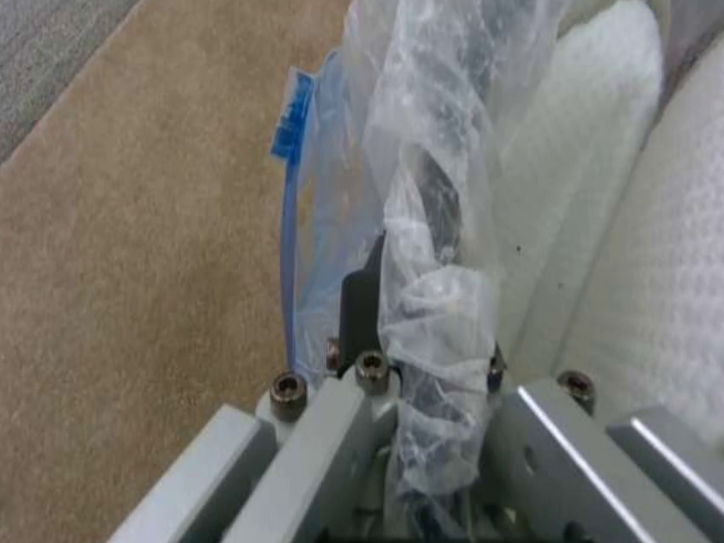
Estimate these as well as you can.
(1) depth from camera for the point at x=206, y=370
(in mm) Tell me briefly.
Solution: The point at x=206, y=370 has a depth from the camera of 392 mm.
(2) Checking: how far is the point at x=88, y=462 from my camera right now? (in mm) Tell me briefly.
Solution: The distance between the lens and the point at x=88, y=462 is 348 mm.
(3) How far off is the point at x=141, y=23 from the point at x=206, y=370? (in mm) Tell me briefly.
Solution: The real-world distance between the point at x=206, y=370 and the point at x=141, y=23 is approximately 439 mm.
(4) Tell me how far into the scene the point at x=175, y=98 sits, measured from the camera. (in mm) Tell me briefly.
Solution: In this image, the depth of the point at x=175, y=98 is roughly 543 mm.
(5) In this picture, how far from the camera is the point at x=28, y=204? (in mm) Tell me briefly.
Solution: The distance between the lens and the point at x=28, y=204 is 451 mm.
